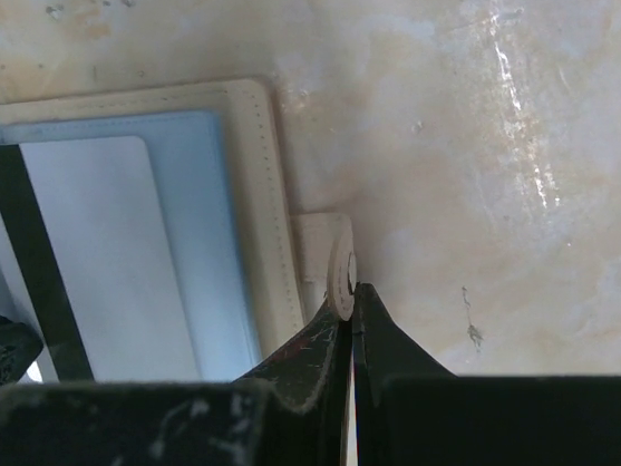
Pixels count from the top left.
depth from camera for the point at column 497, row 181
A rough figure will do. Roughly 137 millimetres.
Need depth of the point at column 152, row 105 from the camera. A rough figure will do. Roughly 143 millimetres.
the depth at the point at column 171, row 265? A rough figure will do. Roughly 151 millimetres.
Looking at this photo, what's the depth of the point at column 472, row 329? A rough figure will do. Roughly 155 millimetres.
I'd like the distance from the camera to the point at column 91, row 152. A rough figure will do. Roughly 141 millimetres.
